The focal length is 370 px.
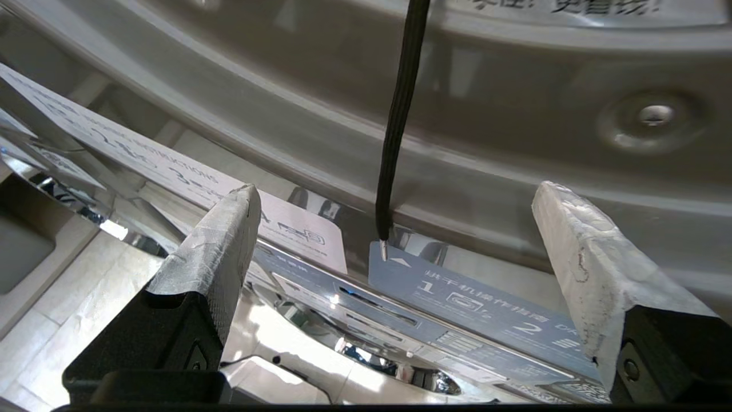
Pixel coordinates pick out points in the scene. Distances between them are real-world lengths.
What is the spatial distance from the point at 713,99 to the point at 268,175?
0.16 m

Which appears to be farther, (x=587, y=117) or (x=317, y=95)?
(x=317, y=95)

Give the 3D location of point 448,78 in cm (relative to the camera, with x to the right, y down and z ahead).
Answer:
(2.6, -4.1, 12.0)

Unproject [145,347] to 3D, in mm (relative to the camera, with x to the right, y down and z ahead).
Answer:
(-40, 25, 66)

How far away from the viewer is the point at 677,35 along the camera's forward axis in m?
0.09

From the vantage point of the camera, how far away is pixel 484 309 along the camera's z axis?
200mm

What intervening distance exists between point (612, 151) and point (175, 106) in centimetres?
17.5

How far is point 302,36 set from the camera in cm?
13.0

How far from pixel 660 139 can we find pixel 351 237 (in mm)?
132

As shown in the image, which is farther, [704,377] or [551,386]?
[551,386]

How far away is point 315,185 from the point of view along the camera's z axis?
0.564 ft

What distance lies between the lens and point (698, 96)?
94 millimetres

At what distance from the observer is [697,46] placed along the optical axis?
3.43 inches

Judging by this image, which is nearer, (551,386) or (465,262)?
(465,262)

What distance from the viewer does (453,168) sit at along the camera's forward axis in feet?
0.48

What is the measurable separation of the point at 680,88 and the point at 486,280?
0.10 meters

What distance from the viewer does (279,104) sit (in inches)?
6.15

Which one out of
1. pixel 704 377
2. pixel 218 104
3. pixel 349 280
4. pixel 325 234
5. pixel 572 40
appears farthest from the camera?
pixel 349 280

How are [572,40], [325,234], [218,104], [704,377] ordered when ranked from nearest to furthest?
[704,377]
[572,40]
[218,104]
[325,234]

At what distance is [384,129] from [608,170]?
0.08m

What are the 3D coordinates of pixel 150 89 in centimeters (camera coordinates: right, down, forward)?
(-10.0, -5.3, 16.9)

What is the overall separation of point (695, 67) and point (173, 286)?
0.429 feet

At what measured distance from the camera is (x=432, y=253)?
0.17 metres
